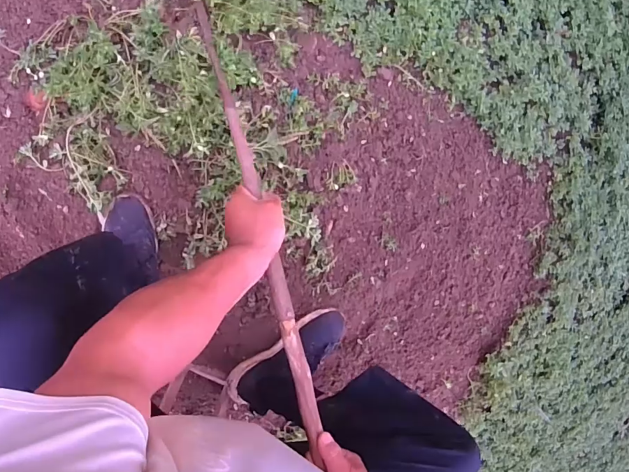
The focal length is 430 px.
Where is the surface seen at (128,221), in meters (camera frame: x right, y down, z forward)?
(-0.316, -0.026, 0.685)

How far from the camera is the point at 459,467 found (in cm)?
53.8

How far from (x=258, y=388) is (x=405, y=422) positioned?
31.7 cm

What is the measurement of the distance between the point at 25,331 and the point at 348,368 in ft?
2.553

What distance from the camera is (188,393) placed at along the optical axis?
0.871m

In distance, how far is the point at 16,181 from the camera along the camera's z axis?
636 millimetres

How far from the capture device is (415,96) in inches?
31.95

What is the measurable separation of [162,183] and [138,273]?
16.2 centimetres

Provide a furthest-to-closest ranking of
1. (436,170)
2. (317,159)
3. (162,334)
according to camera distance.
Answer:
(436,170) > (317,159) > (162,334)

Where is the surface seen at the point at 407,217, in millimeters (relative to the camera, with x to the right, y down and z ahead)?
(196, -38, 877)

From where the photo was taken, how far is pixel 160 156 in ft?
2.249

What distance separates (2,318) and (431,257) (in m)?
0.824

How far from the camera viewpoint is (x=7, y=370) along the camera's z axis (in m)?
0.277

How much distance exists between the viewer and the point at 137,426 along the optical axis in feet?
0.767

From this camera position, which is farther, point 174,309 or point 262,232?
point 262,232

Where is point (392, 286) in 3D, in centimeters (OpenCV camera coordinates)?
(17.1, 10.6, 92.1)

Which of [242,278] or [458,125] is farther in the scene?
[458,125]

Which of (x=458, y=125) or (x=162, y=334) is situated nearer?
(x=162, y=334)

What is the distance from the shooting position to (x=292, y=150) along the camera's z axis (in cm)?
74.7

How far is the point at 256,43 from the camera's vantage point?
680mm

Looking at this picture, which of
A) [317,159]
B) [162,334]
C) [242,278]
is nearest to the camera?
[162,334]

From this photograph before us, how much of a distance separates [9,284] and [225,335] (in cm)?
55.0

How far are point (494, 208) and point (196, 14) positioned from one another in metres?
0.773
